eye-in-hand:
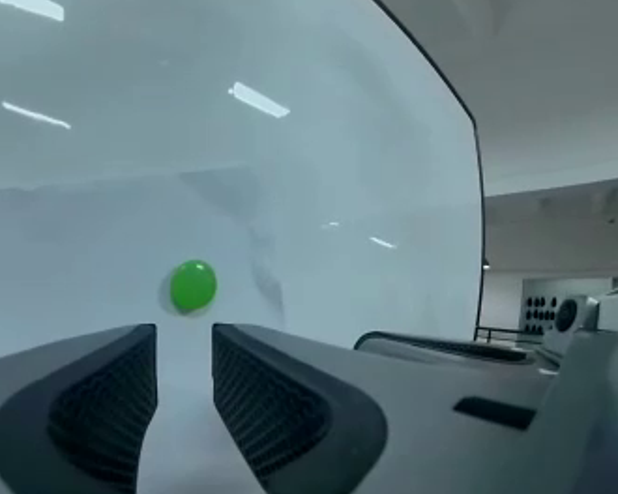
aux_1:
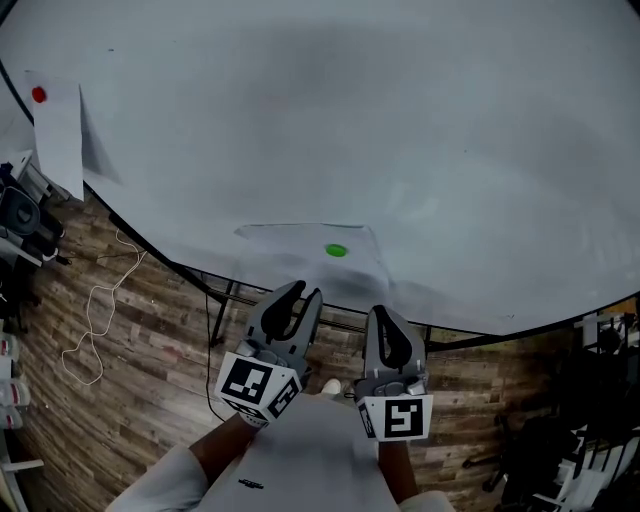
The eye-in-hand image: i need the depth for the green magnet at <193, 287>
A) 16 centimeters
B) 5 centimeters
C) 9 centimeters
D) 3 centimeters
A
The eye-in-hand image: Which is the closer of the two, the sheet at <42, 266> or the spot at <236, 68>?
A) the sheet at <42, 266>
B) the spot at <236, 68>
A
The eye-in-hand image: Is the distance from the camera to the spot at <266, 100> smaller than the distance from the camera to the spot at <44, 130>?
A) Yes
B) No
B
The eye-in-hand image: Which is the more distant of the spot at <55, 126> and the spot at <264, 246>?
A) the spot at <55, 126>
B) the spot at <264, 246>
B
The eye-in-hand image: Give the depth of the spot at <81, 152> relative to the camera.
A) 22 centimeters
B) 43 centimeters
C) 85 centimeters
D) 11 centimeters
D
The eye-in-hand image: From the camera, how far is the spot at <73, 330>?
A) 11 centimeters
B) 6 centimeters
A
